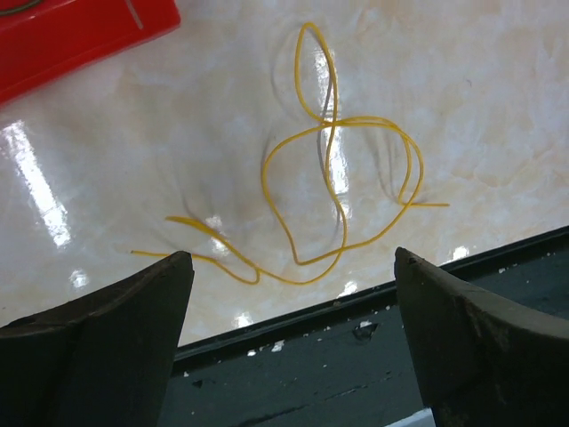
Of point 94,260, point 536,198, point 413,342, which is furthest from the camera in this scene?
point 536,198

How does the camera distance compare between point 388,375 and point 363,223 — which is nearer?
point 363,223

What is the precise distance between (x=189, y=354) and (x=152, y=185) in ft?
0.377

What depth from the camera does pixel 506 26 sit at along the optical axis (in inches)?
8.08

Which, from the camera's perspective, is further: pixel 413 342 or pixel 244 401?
pixel 244 401

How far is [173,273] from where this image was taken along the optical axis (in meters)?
0.126

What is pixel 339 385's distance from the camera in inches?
10.33

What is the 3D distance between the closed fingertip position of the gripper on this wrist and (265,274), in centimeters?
7.4

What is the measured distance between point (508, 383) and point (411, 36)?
0.183m

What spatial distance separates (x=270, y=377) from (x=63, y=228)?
0.538ft

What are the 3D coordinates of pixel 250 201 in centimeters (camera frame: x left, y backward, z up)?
(2.2, -20.0, 0.7)

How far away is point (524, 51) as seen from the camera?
0.214m

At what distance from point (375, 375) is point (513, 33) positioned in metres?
0.252

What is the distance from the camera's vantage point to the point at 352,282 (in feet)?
0.784

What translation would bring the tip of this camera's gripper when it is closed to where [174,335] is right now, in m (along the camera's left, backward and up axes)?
(0.043, 0.023, -0.025)

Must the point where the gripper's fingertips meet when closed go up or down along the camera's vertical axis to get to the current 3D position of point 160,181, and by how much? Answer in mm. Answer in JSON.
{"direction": "up", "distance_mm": 37}

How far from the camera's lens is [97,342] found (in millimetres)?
78

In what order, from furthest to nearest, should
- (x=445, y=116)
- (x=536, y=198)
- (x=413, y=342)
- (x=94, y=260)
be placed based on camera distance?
(x=536, y=198)
(x=445, y=116)
(x=94, y=260)
(x=413, y=342)

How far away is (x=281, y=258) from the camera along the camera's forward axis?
0.716 ft

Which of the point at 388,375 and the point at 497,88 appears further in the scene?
the point at 388,375

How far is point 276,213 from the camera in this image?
207mm

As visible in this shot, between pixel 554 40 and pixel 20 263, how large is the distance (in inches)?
13.31

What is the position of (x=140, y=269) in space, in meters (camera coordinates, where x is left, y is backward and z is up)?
(0.084, -0.197, -0.031)

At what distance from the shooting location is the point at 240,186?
19.6 centimetres

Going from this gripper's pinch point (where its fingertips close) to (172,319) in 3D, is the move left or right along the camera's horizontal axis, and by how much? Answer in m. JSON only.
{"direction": "left", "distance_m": 0.043}

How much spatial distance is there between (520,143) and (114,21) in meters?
0.251

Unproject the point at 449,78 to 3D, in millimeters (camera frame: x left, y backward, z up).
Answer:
(-96, -207, 81)
